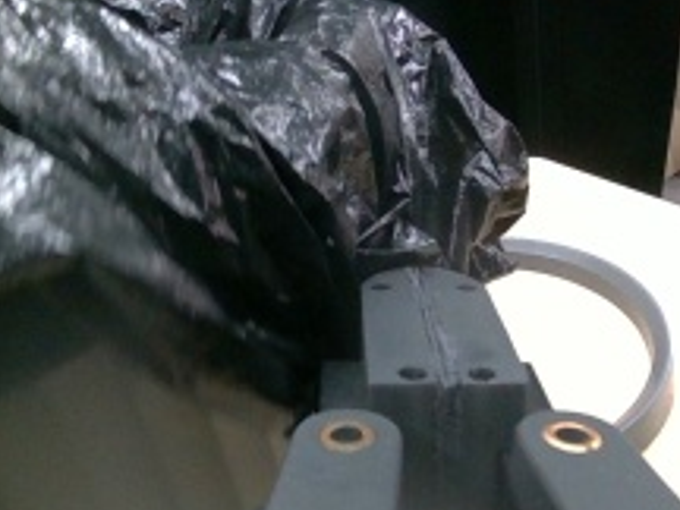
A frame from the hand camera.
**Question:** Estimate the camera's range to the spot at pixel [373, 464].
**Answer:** About 66 mm

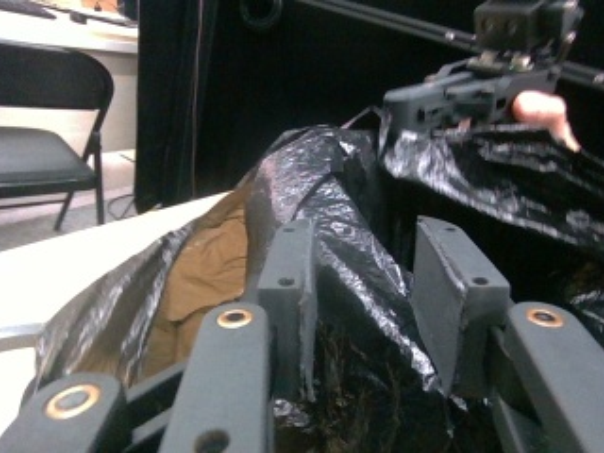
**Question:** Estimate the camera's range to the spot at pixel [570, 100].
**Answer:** About 1046 mm

